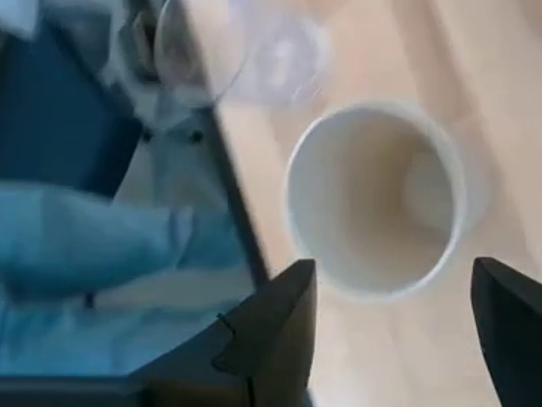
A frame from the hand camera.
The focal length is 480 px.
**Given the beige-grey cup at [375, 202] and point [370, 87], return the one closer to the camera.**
the beige-grey cup at [375, 202]

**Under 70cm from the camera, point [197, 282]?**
no

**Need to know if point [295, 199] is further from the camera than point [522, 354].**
yes

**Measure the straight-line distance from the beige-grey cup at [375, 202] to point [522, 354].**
17.9cm

